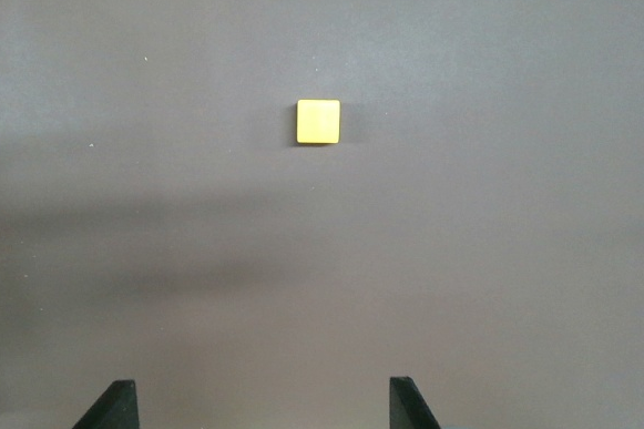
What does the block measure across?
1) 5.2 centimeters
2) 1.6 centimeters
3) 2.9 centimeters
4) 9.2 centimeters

1)

